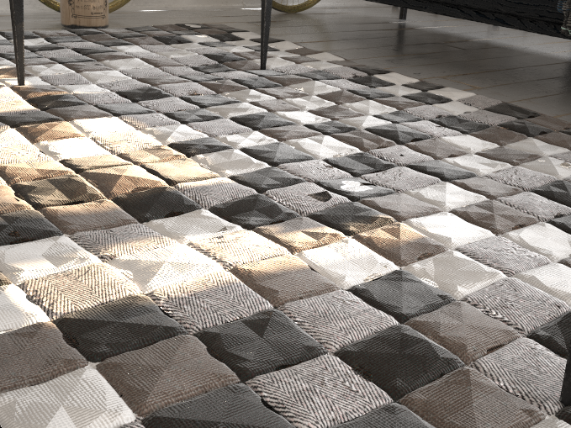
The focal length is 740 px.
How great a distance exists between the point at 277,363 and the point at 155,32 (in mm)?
1982

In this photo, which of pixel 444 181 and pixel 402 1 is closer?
pixel 444 181

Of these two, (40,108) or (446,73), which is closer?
(40,108)

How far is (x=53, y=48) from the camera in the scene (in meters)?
2.18

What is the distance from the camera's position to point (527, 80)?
2345 millimetres

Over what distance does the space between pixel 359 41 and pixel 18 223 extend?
6.71ft

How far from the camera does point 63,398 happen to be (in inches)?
26.3

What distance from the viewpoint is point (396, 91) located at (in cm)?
197

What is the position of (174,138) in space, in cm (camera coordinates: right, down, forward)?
(-21, -15, 144)

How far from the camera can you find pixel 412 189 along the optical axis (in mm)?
1266

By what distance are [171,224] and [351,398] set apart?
17.9 inches

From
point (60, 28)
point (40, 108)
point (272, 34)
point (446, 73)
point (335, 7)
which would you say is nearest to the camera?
point (40, 108)

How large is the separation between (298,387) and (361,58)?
1938mm

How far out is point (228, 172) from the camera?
1.28m

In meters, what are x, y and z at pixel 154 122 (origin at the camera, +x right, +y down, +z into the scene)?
(-0.27, -0.19, 1.53)

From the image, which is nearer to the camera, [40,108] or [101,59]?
[40,108]

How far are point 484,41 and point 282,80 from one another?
1.43m

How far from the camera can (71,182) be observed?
1173 millimetres

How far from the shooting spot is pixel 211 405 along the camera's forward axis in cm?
67

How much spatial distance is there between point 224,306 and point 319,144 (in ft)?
2.25

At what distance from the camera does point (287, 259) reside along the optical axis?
0.96 meters

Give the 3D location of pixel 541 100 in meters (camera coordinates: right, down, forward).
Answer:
(0.72, -0.32, 2.07)

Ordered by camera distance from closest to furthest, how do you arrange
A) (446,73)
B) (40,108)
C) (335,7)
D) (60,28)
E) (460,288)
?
1. (460,288)
2. (40,108)
3. (446,73)
4. (60,28)
5. (335,7)
